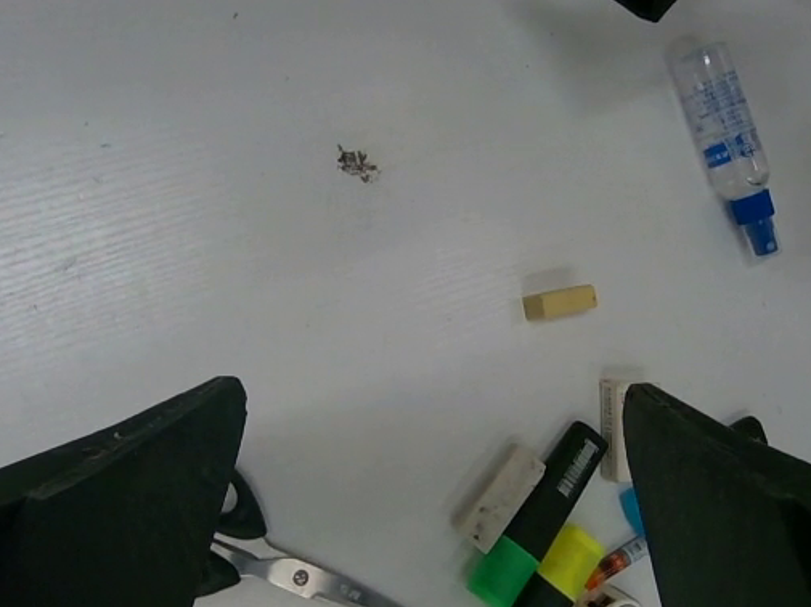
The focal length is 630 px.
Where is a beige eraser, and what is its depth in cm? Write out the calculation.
Pixel: (553, 304)
Edges: (524, 310), (596, 296)
Apparent size = sqrt((596 - 524)^2 + (310 - 296)^2) = 73 px
Actual size ≈ 3.8 cm
Distance from the camera = focal length * actual size / apparent size = 630 * 3.8 / 73 = 32.8 cm
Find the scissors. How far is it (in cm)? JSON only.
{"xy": [240, 551], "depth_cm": 27.5}
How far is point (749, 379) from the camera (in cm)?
38.9
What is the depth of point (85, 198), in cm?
26.4
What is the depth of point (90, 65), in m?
0.267
